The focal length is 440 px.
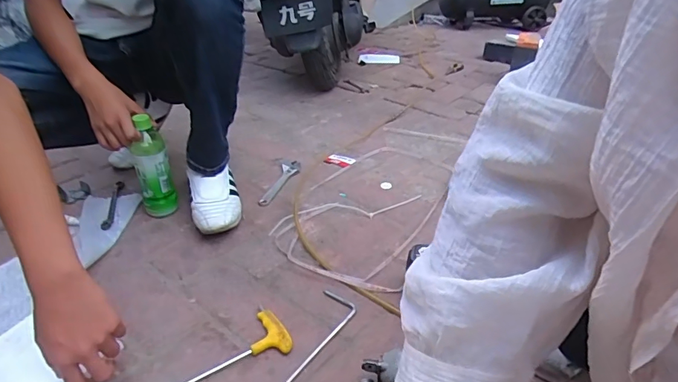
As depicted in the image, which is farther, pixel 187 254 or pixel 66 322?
pixel 187 254

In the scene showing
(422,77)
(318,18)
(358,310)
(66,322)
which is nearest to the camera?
(66,322)

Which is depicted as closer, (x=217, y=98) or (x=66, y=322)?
(x=66, y=322)

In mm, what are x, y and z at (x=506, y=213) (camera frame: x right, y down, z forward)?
(103, 14, 271)

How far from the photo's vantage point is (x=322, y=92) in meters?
1.65

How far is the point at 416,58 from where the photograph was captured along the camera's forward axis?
2.09 m

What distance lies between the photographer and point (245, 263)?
0.80m

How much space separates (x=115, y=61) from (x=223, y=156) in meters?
0.29

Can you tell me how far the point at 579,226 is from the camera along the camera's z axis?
276mm

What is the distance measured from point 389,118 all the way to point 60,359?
3.710ft

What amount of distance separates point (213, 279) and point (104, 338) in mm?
250

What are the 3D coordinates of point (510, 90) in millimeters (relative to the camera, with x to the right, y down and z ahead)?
(106, -62, 271)

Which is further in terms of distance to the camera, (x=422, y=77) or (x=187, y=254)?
(x=422, y=77)

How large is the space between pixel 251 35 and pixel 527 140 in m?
2.21

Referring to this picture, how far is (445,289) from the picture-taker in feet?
0.91

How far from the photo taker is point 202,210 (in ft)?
2.76

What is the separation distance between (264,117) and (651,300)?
1309mm

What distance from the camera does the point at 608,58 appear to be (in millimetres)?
210

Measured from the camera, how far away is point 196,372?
1.960ft

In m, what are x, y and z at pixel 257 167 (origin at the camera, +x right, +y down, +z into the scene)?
(-0.208, -0.061, 1.115)

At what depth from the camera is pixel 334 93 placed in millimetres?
1625

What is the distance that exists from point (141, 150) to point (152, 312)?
34.0 cm

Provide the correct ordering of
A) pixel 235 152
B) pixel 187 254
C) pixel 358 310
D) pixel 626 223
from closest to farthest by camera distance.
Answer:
pixel 626 223
pixel 358 310
pixel 187 254
pixel 235 152
